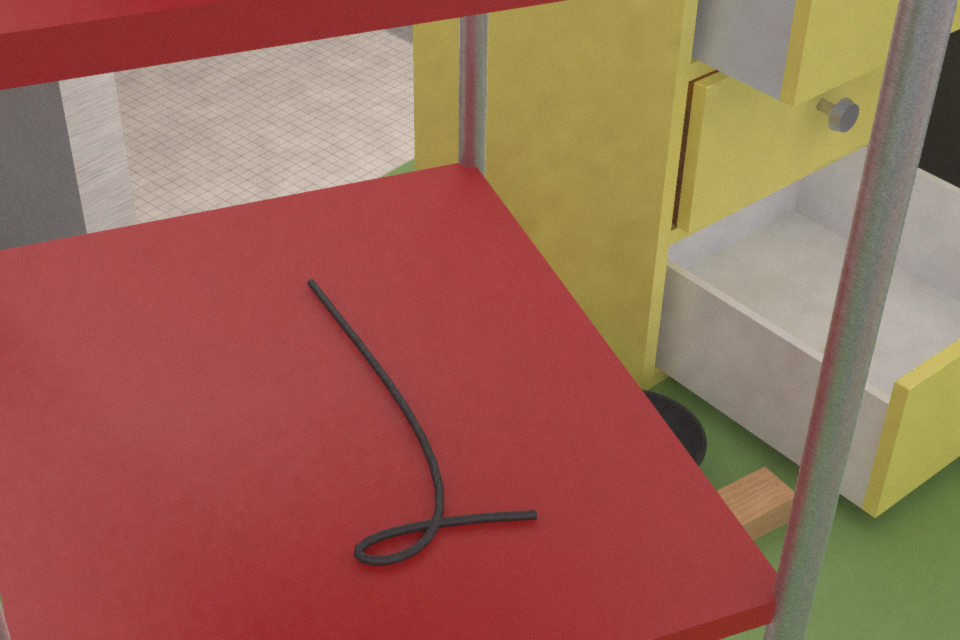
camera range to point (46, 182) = 224 cm
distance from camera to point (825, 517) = 54 cm
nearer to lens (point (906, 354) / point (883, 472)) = point (883, 472)
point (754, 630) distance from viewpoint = 97 cm
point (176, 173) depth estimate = 279 cm
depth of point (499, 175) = 120 cm
